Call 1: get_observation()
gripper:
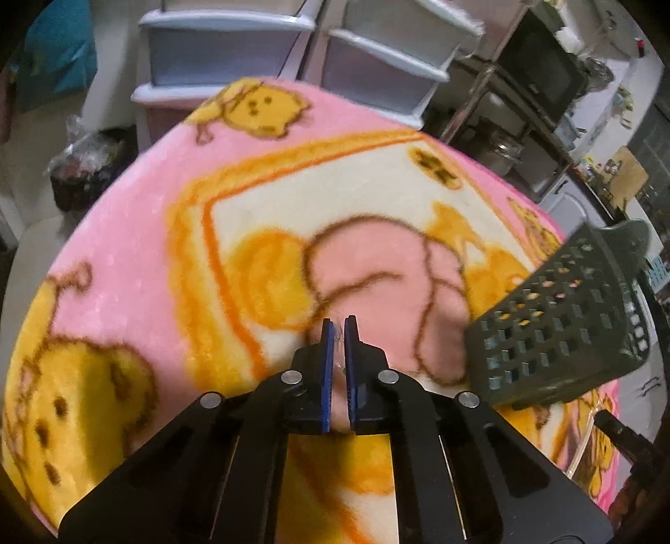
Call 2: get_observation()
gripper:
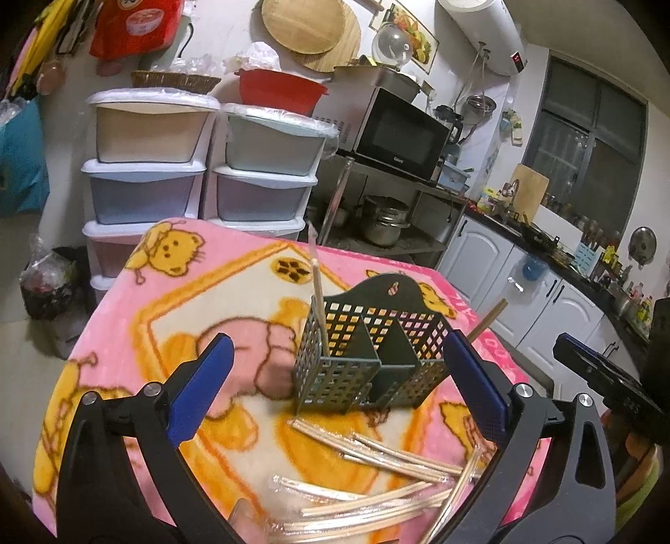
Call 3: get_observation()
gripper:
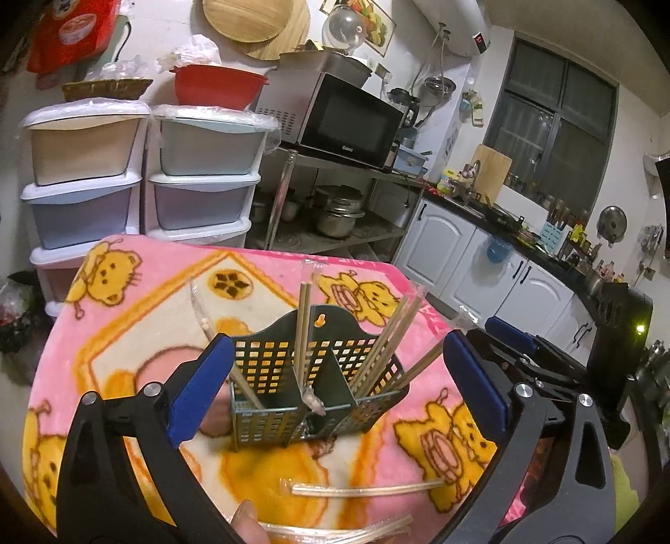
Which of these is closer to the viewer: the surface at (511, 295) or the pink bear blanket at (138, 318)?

The pink bear blanket at (138, 318).

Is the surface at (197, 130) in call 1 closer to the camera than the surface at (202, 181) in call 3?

Yes.

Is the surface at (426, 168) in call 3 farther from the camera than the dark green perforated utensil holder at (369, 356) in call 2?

Yes.

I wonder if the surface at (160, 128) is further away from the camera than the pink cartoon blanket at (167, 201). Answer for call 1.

Yes.

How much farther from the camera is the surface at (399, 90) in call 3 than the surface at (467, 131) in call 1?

15.3 cm.

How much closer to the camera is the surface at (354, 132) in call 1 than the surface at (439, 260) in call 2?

143.7 cm.

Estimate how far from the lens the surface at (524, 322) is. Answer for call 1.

About 12.1 cm.

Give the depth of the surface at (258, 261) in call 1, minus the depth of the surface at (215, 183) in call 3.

-44.3 cm.

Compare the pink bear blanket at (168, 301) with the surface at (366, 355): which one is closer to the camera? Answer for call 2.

The surface at (366, 355).

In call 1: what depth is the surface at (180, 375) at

About 10.1 cm.

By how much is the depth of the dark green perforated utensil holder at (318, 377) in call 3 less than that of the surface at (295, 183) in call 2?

45.0 cm.

